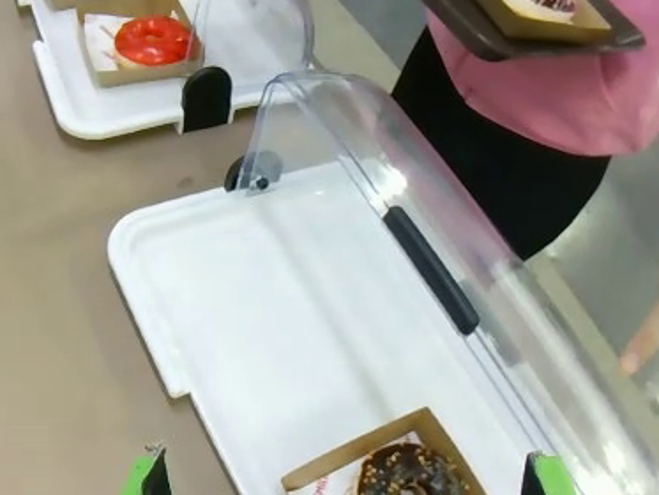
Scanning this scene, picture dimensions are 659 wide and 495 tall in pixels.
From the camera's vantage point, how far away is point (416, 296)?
616mm

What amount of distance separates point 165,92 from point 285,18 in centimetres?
15.8

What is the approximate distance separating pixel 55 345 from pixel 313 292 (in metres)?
0.23

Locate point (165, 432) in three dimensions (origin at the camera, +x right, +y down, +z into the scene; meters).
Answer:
(-0.130, 0.144, 0.478)

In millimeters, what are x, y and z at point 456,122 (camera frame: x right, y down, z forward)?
(182, -181, 901)

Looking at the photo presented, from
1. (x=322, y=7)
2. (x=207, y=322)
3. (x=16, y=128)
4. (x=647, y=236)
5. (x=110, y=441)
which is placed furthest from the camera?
(x=322, y=7)

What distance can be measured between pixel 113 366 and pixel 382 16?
241.9 centimetres

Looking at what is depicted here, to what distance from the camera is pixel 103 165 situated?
62.2cm

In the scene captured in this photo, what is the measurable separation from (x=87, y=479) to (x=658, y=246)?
2321 millimetres

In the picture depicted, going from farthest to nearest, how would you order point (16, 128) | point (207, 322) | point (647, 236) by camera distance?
point (647, 236) → point (16, 128) → point (207, 322)

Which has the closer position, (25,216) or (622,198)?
(25,216)

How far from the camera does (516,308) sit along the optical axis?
397mm

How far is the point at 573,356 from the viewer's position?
15.57 inches

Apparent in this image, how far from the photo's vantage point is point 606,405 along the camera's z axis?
378 millimetres

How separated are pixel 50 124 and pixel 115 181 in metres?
0.11

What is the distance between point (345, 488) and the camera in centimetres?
47.8

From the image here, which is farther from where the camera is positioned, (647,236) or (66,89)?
(647,236)

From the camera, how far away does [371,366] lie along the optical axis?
0.56 m

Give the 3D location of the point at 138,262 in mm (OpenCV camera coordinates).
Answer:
(-169, 12, 551)

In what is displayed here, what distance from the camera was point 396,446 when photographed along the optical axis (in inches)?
18.95

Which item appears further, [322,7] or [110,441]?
[322,7]

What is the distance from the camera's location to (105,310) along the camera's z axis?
52.8 centimetres

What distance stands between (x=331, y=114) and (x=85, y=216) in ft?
0.88
